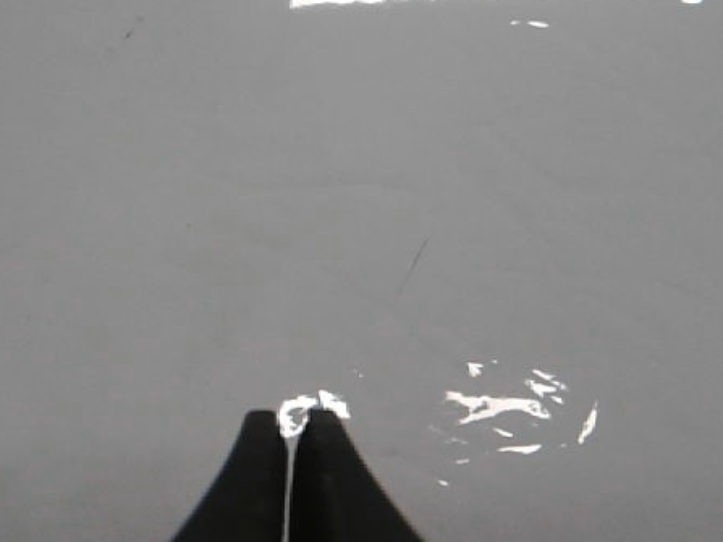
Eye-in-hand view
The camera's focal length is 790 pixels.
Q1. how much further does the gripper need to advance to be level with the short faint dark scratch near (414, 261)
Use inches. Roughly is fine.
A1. 4 inches

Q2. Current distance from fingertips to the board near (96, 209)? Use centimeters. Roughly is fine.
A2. 13 centimeters

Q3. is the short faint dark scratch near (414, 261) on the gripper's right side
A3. yep

